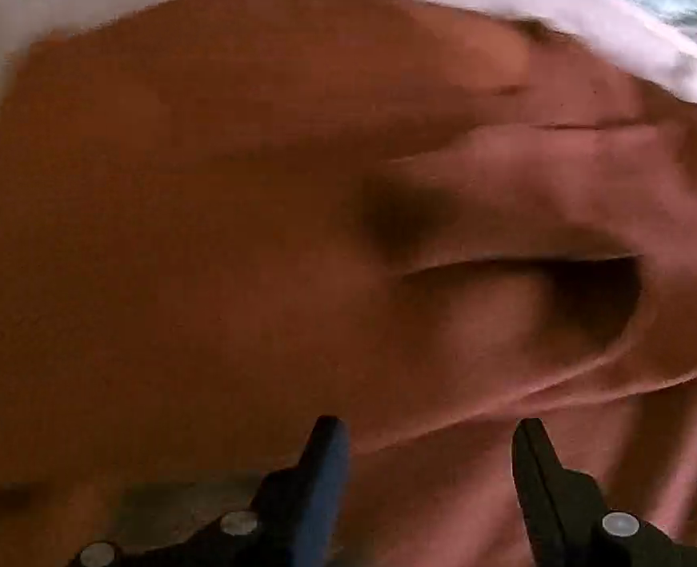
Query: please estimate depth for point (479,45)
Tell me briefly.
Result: In camera coordinates, point (479,45) has a depth of 27.2 centimetres.
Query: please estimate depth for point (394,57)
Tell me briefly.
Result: In camera coordinates, point (394,57) has a depth of 25.0 centimetres.
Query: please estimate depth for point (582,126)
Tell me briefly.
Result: In camera coordinates, point (582,126) has a depth of 28.3 centimetres.
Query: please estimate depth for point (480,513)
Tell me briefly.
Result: In camera coordinates, point (480,513) has a depth of 16.8 centimetres.
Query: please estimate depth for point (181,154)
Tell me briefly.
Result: In camera coordinates, point (181,154) has a depth of 19.8 centimetres.
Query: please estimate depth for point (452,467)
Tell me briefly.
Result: In camera coordinates, point (452,467) has a depth of 17.4 centimetres.
